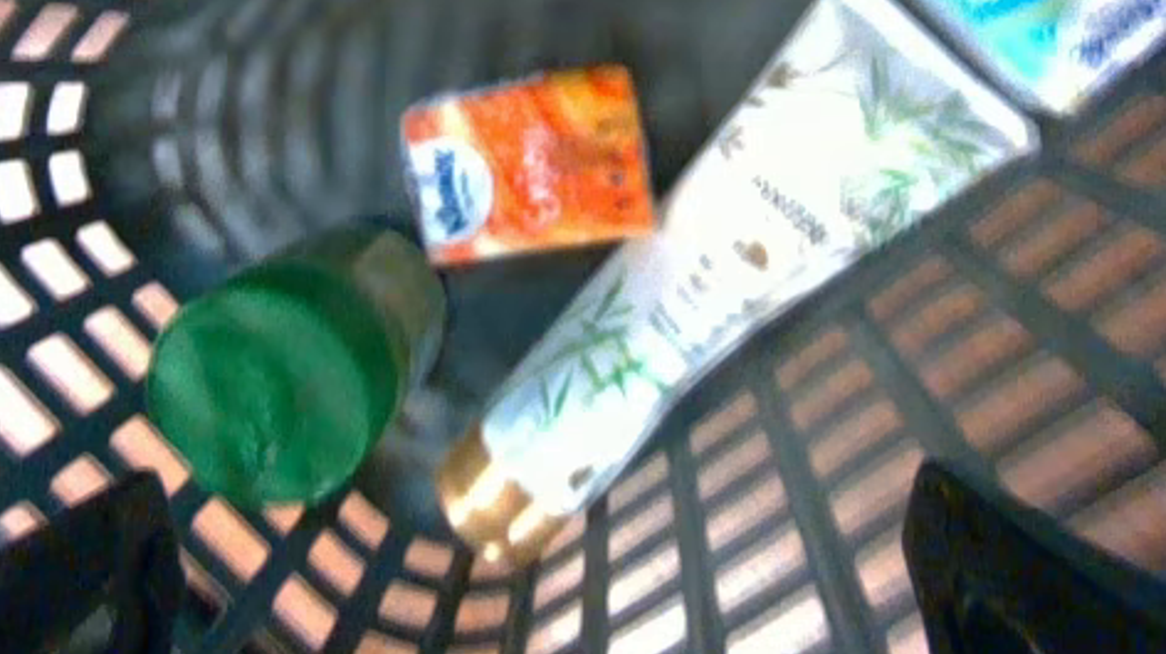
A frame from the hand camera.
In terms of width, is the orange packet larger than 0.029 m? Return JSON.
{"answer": true}

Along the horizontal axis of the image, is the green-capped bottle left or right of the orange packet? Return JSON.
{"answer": "left"}

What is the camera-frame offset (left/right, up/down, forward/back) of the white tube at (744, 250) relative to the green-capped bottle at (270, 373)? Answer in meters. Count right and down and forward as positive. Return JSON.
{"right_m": 0.131, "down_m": -0.032, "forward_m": 0.023}

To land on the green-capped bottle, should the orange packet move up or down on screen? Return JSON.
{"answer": "down"}

